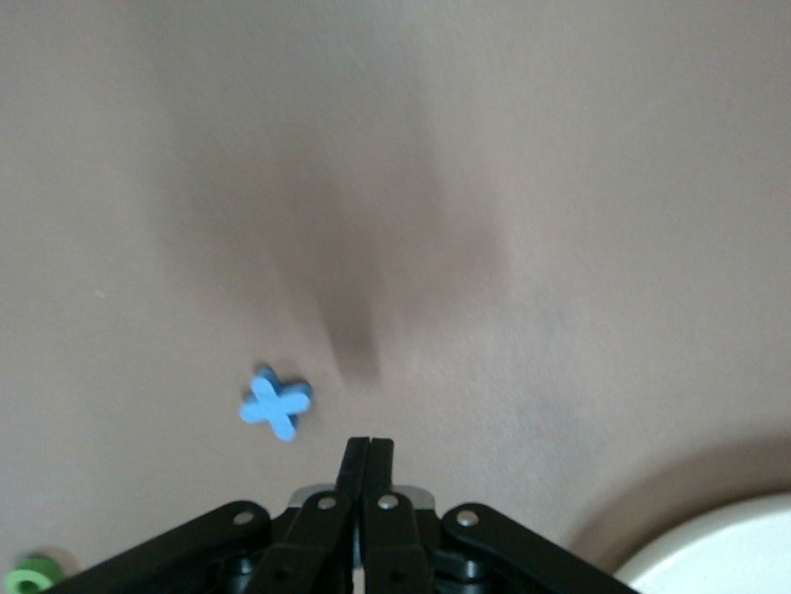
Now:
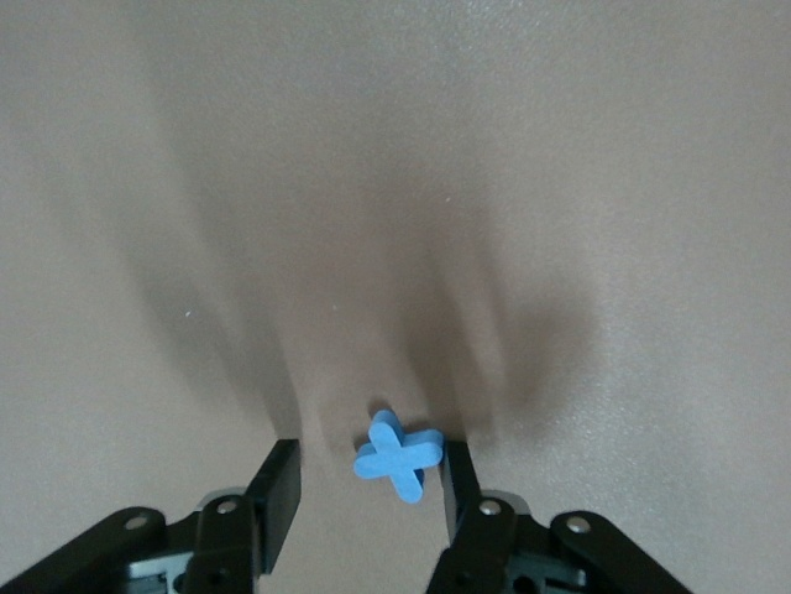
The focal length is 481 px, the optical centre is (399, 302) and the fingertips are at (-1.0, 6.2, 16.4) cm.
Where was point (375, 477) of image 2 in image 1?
[257, 421]
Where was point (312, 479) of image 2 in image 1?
[205, 422]
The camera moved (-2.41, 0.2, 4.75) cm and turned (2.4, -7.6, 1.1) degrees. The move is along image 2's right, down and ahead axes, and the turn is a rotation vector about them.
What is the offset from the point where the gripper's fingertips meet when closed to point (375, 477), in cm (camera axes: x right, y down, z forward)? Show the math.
Same point in image 1: (257, 421)
Lens distortion: small
With the camera's turn undone = (257, 421) rotated by (-2.4, 7.6, -1.1) degrees = (325, 441)
Shift in x = 325 - 375 = -50 px
Pixels from centre = 325 - 399 = -74 px
Depth = (focal length * move right - pixels from centre * move ahead) / shift = (481 * (-2.41) - (-74) * 4.75) / (-50) = (-1159.21 - (-351.5)) / (-50) = -807.71 / (-50) = 16.2 cm
Right of the camera = (x - centre x) * depth / focal length = (375 - 399) * 16.2 / 481 = -0.8 cm
Down from the camera = (y - centre y) * depth / focal length = (477 - 302) * 16.2 / 481 = 5.9 cm
Offset = (right, down, depth) - fingertips = (-0.8, 5.9, 16.2) - (-1.0, 6.2, 16.4) = (0.2, -0.3, -0.2) cm
Would closing now pinch that exact spot? yes
